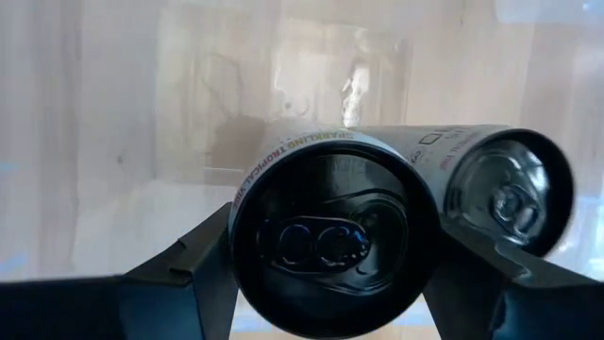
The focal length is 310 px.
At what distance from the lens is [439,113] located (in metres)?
0.276

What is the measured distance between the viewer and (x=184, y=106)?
24.0cm

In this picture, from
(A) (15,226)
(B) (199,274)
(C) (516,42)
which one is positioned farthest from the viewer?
(C) (516,42)

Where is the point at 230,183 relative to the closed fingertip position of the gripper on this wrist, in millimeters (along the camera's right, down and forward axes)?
(-67, -7, 142)

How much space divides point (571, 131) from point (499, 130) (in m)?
0.277

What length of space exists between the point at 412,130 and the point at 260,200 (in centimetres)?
9.7

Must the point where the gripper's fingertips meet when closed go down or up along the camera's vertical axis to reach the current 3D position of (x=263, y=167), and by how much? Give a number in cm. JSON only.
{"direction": "up", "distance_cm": 1.9}

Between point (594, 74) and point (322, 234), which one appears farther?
point (594, 74)

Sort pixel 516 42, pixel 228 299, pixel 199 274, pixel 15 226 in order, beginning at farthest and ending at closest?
pixel 516 42 → pixel 15 226 → pixel 228 299 → pixel 199 274

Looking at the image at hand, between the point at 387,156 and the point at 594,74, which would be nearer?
the point at 387,156

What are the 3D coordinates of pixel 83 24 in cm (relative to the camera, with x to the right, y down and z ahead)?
(-15.9, -10.7, 22.3)

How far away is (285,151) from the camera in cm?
8.0

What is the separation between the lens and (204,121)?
24.3cm

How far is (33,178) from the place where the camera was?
22.7 centimetres

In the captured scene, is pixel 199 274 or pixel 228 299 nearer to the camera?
pixel 199 274

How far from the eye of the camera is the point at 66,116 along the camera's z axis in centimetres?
22.6

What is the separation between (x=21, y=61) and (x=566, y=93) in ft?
1.530

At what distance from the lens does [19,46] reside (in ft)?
0.715

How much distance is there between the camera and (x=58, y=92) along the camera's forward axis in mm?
224

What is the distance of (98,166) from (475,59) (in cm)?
33.1

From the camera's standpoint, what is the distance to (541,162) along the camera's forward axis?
4.39 inches

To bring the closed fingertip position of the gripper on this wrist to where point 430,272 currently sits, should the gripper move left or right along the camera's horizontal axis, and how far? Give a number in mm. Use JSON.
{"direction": "right", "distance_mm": 26}

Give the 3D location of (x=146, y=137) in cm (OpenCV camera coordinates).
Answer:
(-11.9, -2.5, 23.7)

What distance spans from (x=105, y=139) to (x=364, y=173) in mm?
225

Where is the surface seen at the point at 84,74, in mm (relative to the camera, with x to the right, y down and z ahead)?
(-160, -71, 226)

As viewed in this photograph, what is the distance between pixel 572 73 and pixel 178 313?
0.390 m

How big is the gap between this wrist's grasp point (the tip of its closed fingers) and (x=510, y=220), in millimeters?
65
